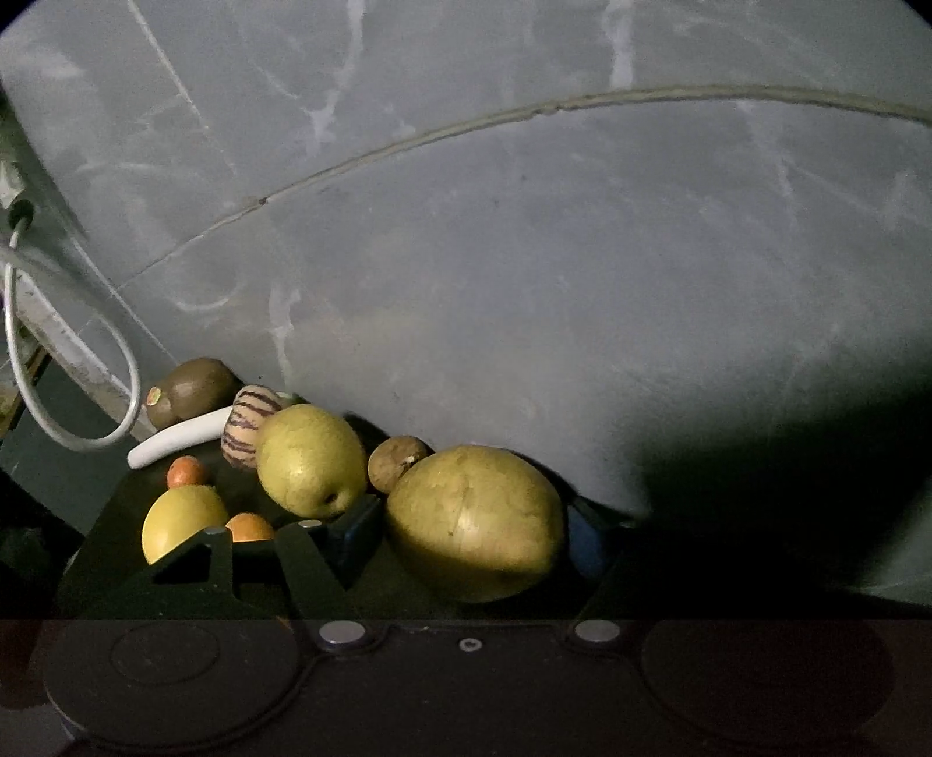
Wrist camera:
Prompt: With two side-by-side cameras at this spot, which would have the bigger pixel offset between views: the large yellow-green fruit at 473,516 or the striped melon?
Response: The large yellow-green fruit.

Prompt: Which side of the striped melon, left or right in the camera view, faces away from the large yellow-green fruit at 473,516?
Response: Left.

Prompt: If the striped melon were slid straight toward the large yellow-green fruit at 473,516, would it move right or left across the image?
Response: Right.

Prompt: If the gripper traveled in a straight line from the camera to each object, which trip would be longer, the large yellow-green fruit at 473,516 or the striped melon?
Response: The striped melon.

